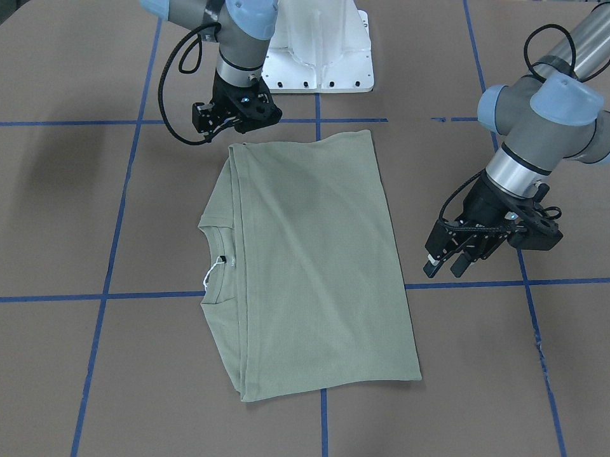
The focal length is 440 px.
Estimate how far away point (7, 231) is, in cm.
85.1
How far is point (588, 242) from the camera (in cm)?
89.9
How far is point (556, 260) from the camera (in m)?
0.881
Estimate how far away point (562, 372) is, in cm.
78.5
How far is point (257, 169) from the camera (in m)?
0.925
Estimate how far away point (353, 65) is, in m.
1.064
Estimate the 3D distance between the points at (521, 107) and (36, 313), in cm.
90.0
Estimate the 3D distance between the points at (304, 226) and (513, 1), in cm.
86.7
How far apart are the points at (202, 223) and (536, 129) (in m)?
0.632
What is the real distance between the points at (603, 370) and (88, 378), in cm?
90.6
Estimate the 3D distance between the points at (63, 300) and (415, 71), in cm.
90.0
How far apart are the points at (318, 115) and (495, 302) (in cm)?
55.9
